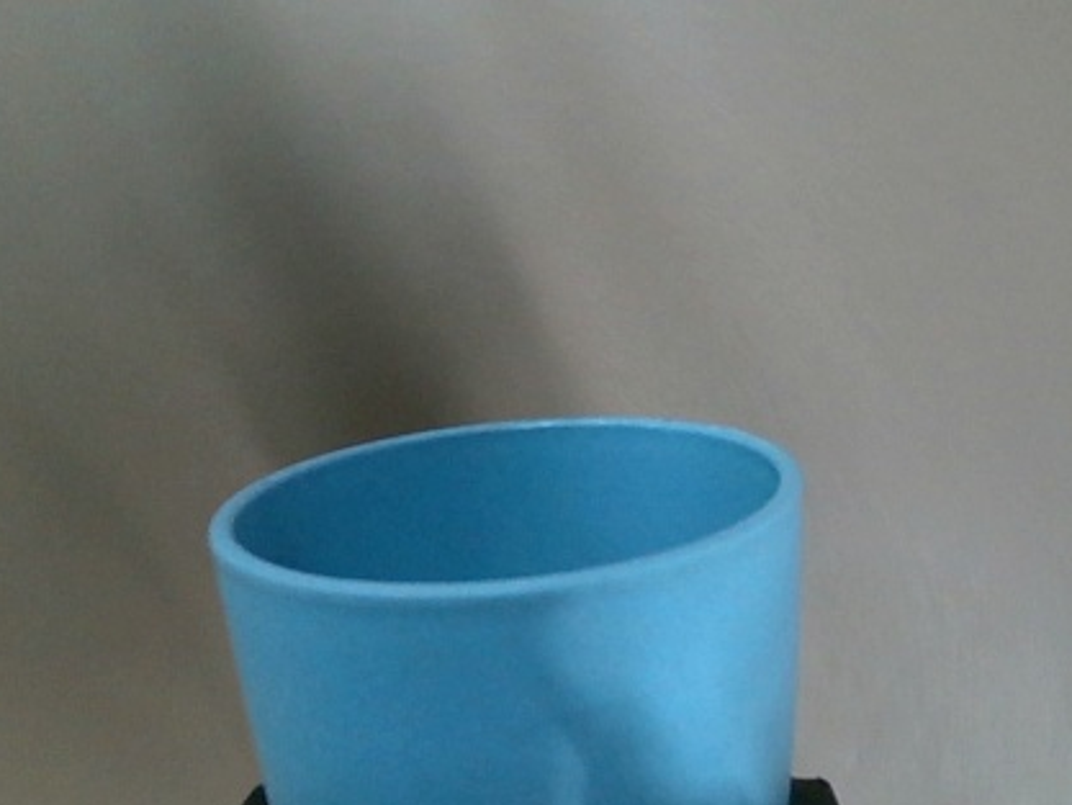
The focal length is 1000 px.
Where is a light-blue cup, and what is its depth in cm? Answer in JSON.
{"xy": [515, 636], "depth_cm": 10.4}
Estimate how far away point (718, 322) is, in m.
0.306
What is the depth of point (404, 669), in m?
0.105
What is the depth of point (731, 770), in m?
0.120
